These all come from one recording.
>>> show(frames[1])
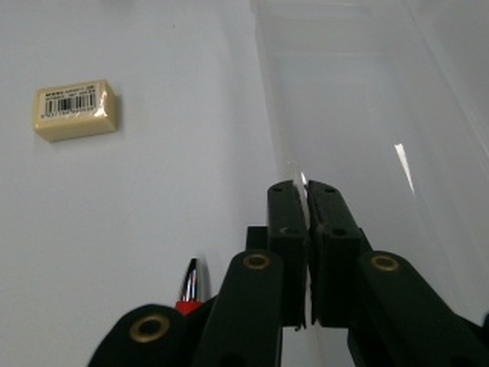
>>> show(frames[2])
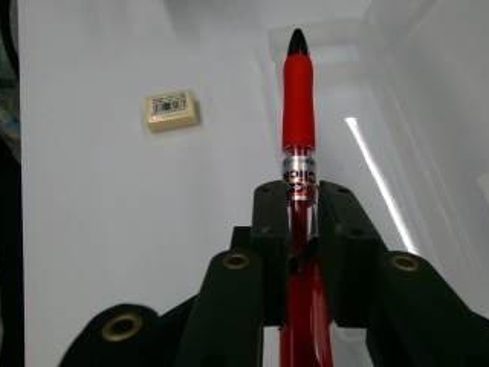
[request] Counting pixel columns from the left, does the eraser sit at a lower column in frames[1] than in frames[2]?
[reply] yes
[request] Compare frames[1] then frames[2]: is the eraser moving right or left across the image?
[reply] right
